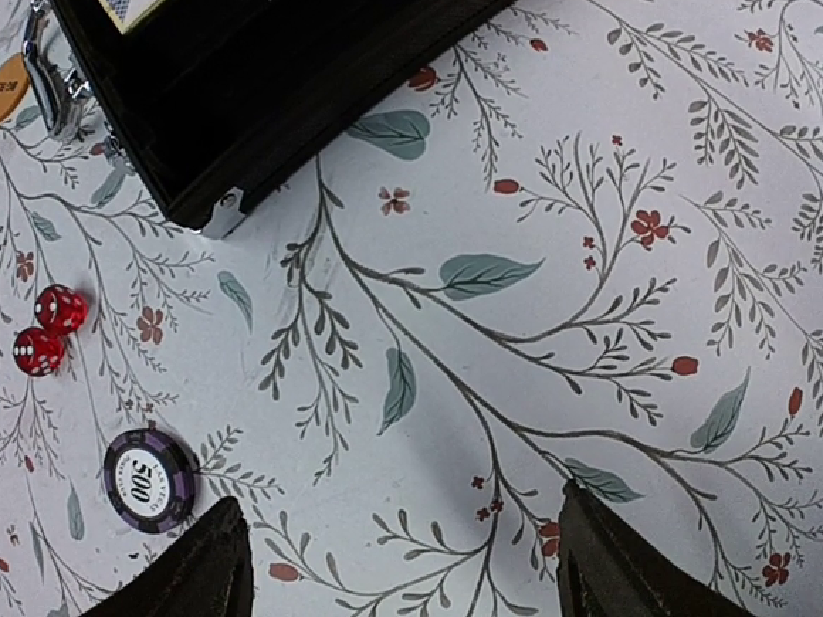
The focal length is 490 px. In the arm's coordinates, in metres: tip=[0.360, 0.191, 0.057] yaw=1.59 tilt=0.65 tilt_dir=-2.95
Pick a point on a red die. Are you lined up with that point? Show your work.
Red die: at (37, 348)
Going straight down, the gripper lands at: (425, 473)
Offset right in the image ≈ -0.154 m
Offset up in the image ≈ 0.038 m
Image right, in the arm's axes = (cos(yaw), sin(yaw)) = (cos(1.59), sin(1.59)) = (-0.019, 1.000)
Image up, in the arm's axes = (-sin(yaw), cos(yaw)) = (-1.000, -0.019)
Move = offset right × image right + offset up × image up = -0.154 × (-0.019, 1.000) + 0.038 × (-1.000, -0.019) = (-0.035, -0.155) m
New position = tip + move = (0.360, 0.191) + (-0.035, -0.155) = (0.325, 0.036) m
Distance to move = √((-0.035)² + (-0.155)²) = 0.159 m
Lined up (within 0.02 m)? 0.159 ≥ 0.02, so no
